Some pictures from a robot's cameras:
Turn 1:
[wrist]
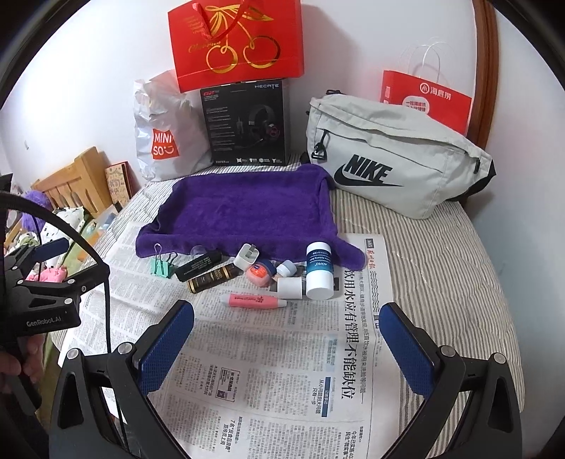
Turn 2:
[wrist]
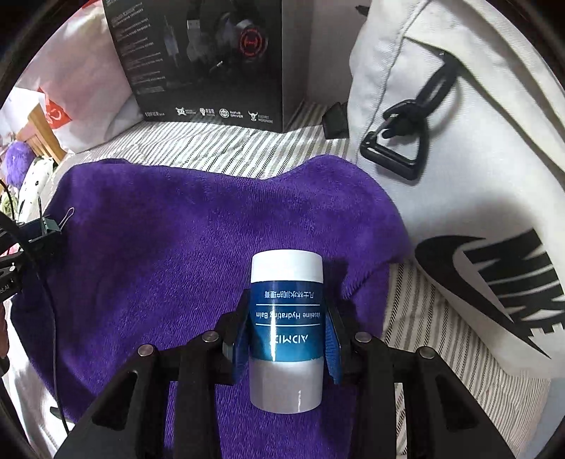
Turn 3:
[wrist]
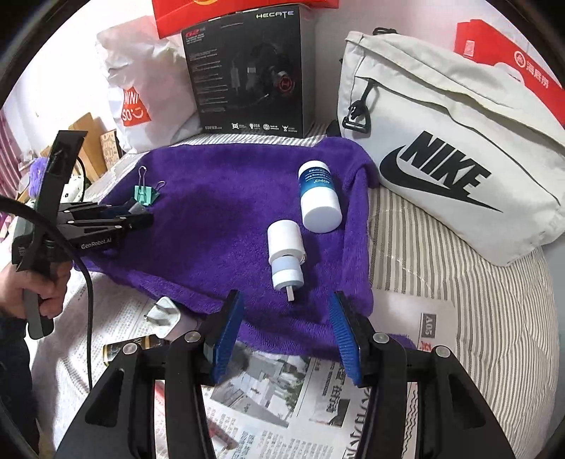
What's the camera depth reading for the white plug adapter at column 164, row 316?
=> The camera is 13.5cm from the white plug adapter at column 164, row 316.
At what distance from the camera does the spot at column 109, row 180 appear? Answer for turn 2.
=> The spot at column 109, row 180 sits about 14.4cm away.
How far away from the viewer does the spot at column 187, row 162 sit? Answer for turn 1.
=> About 51.9cm.
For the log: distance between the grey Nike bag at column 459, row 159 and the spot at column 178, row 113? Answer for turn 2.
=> About 27.5cm apart.
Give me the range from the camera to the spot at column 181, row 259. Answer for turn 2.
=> The spot at column 181, row 259 sits about 13.6cm away.
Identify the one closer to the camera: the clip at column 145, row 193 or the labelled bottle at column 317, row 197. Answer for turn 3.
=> The labelled bottle, I think.
